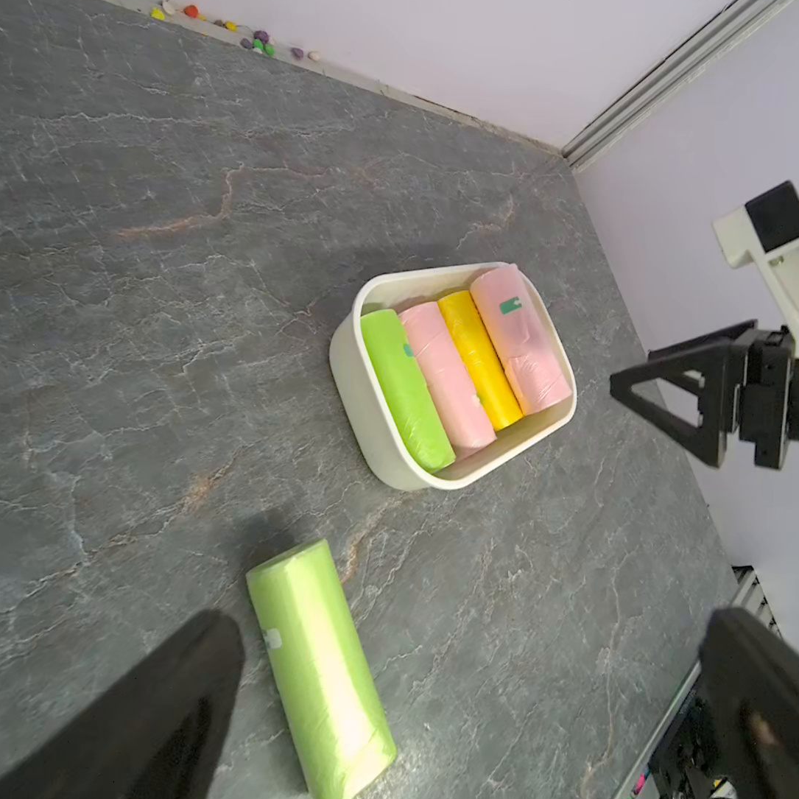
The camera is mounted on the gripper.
> State whether the white storage box at (405, 289) appears left or right of the gripper. Answer in a sentence.
The white storage box at (405, 289) lies to the gripper's left.
> What lateral offset do the fingertips have to make up to be aligned with the yellow roll at (459, 310)? Answer in a sentence.
The left/right displacement of the yellow roll at (459, 310) relative to the tool tip is 2 mm to the left.
> how far the pink roll at (464, 417) from gripper fingers
Answer in a sentence.
From the fingertips, the distance to the pink roll at (464, 417) comes to 315 mm.
> what's the forward distance to the white storage box at (405, 289) from the fingertips along the approach axis
Answer in a sentence.
For the fingertips to be even with the white storage box at (405, 289), the arm must advance 319 mm.
> How far is it, along the gripper's heading, from the fingertips to the yellow roll at (459, 310)? Answer in a sentence.
Ignoring sideways offset, the yellow roll at (459, 310) is ahead of the fingertips along the tool axis by 349 mm.
